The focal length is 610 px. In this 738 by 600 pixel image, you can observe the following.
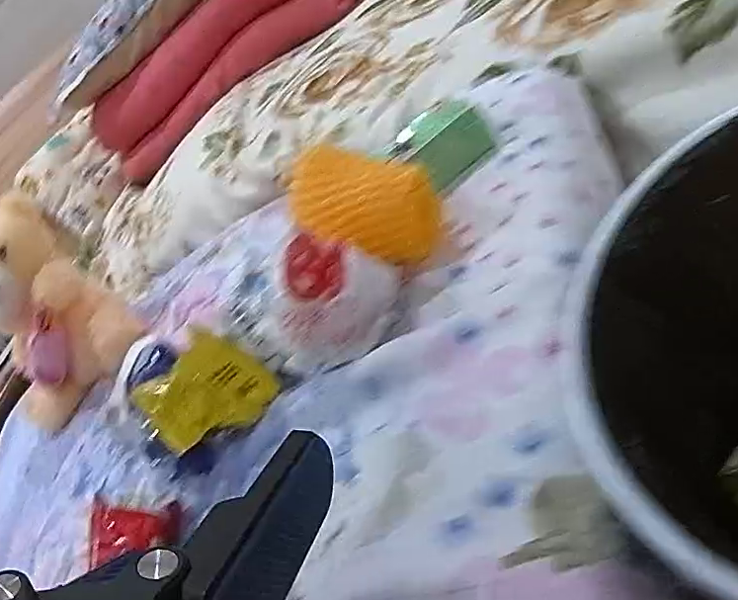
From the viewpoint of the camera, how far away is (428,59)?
0.548m

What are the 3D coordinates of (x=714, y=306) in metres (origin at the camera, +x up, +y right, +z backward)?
(-0.004, 0.132, -0.207)

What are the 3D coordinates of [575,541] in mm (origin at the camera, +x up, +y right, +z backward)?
(-74, 59, -167)

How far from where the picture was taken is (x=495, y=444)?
0.701 feet

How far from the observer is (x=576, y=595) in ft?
0.506

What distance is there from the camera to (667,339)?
197 millimetres

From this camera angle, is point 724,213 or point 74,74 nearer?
point 724,213

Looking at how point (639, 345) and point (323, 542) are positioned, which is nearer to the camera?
point (639, 345)

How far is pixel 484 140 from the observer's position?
36.9 centimetres

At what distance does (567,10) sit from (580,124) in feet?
0.431

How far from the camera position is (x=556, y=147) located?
33.7 cm

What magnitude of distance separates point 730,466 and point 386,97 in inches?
19.09

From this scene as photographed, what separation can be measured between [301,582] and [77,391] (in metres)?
0.461

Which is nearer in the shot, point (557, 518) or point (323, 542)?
point (557, 518)

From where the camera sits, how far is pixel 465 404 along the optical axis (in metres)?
0.238

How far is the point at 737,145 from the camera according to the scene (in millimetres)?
189

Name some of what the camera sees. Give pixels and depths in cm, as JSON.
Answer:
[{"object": "green box", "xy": [451, 134], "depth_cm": 36.2}]

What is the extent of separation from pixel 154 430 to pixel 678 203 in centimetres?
28.3
